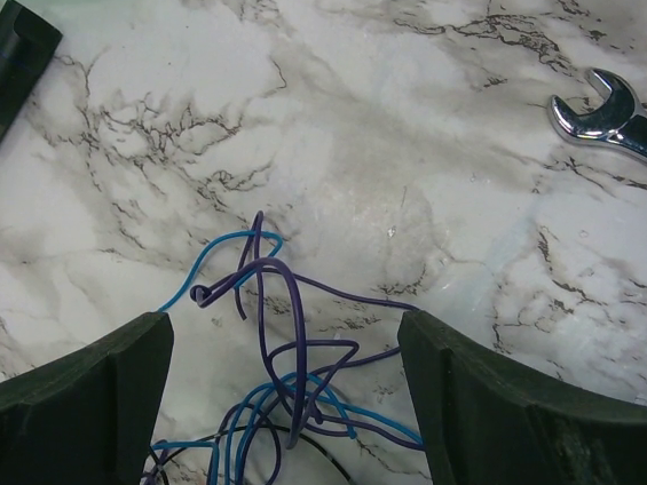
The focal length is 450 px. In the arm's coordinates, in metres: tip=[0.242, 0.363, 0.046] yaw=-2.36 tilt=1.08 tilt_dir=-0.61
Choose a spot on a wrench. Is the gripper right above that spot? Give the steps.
Wrench: at (622, 125)
Where the gripper would land: (309, 326)
Gap right in the image ≈ 0.111 m
Gap up in the image ≈ 0.063 m
Image right, in the arm's axes = (cos(yaw), sin(yaw)) = (cos(-2.36), sin(-2.36)) = (-0.710, -0.704)
Image up, in the arm's axes = (-sin(yaw), cos(yaw)) = (0.704, -0.710)
Move = gap right × image right + gap up × image up = 0.111 × (-0.710, -0.704) + 0.063 × (0.704, -0.710) = (-0.034, -0.123) m
Target = tip + move = (0.242, 0.363) + (-0.034, -0.123) = (0.208, 0.240) m
Length of the move = √((-0.034)² + (-0.123)²) = 0.128 m
Lined up (within 0.02 m)? 0.128 ≥ 0.02, so no
